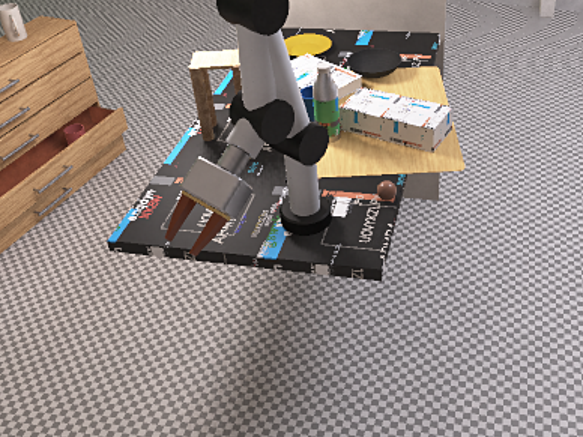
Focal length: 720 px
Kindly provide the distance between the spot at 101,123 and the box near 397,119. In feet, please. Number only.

4.8

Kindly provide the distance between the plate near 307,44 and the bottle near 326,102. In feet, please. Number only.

1.8

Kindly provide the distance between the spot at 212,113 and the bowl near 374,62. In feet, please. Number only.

1.6

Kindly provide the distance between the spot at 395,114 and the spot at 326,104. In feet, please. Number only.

0.5

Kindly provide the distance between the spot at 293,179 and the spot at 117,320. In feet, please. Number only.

3.4

